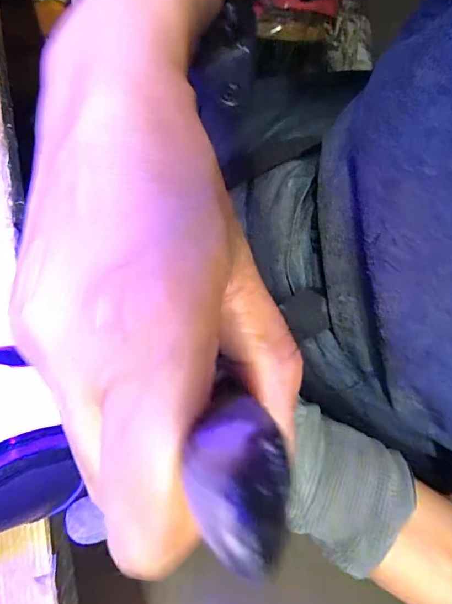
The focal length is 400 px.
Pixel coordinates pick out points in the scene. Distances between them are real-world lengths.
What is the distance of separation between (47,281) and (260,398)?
0.195 feet

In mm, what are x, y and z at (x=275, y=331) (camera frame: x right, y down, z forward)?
(12, 5, 113)

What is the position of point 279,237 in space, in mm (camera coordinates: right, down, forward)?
(41, -58, 335)

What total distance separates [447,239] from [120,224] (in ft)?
0.551

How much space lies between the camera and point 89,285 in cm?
8.3

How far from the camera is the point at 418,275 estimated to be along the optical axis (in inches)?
8.41

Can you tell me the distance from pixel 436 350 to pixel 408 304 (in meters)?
0.023

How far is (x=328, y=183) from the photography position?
11.02 inches

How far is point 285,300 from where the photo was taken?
0.323m

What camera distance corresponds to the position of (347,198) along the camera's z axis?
0.860 ft

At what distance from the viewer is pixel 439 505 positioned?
0.274 meters

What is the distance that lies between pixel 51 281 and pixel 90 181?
2.6cm

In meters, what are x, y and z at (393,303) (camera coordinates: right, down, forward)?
(0.084, -0.005, 0.227)

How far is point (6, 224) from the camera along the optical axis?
28.2cm

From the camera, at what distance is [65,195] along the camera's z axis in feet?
0.302

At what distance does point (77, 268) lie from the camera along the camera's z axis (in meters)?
0.085
